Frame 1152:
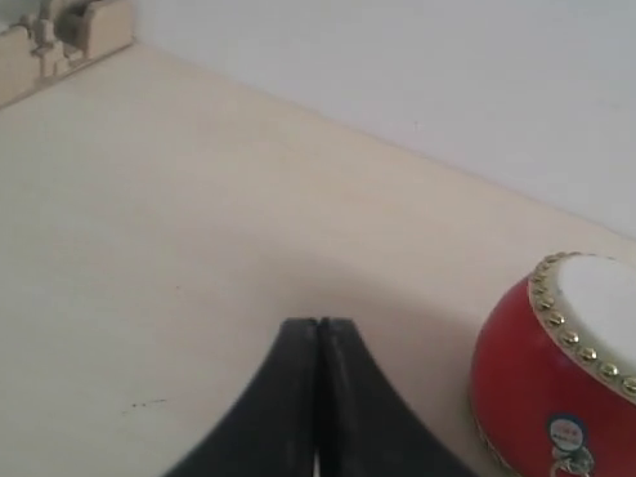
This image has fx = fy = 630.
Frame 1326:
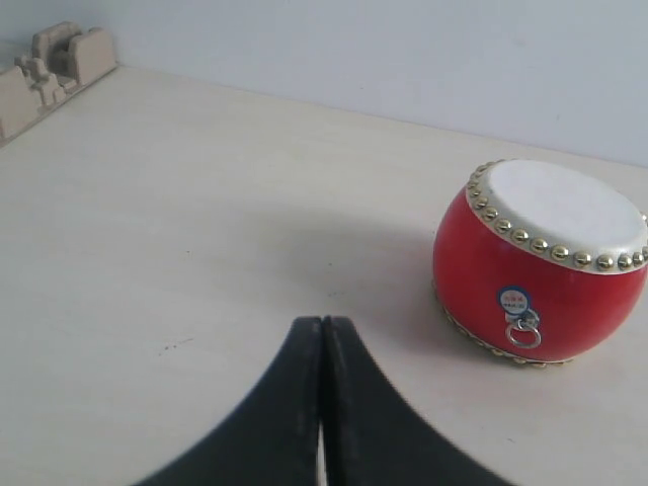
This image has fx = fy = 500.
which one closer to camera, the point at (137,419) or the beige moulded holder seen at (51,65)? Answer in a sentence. Between the beige moulded holder seen at (51,65) and the point at (137,419), the nearer to the camera turns out to be the point at (137,419).
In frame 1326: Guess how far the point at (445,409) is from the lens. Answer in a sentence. Along the camera's viewing axis, the point at (445,409) is 31.5 cm out.
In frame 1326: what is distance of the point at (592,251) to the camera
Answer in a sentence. From the look of it, the point at (592,251) is 29.6 cm from the camera.
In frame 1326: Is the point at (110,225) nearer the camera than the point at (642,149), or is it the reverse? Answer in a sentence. In the comparison between the point at (110,225) and the point at (642,149), the closer to the camera is the point at (110,225).
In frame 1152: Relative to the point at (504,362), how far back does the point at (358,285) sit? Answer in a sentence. The depth offset of the point at (358,285) relative to the point at (504,362) is 11.8 cm.
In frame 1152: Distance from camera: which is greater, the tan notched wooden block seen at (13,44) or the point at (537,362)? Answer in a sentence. Ranking the tan notched wooden block seen at (13,44) and the point at (537,362) by depth, the farther comes out as the tan notched wooden block seen at (13,44).
